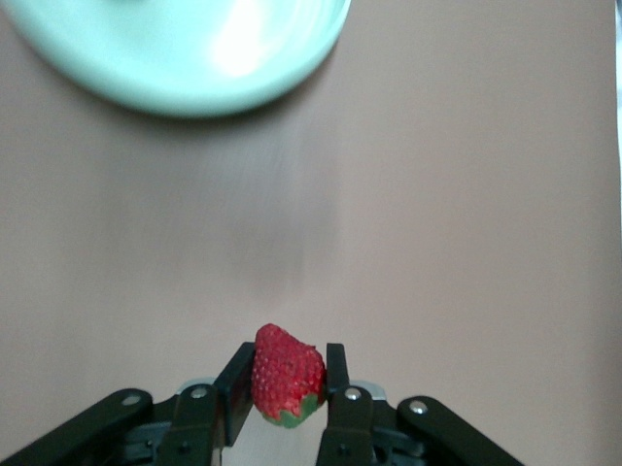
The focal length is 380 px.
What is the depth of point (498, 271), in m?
0.266
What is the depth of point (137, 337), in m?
0.212
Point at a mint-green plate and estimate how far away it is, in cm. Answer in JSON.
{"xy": [165, 57], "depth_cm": 22.0}
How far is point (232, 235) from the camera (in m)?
0.228
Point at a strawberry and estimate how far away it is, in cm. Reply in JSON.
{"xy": [288, 381], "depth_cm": 12.7}
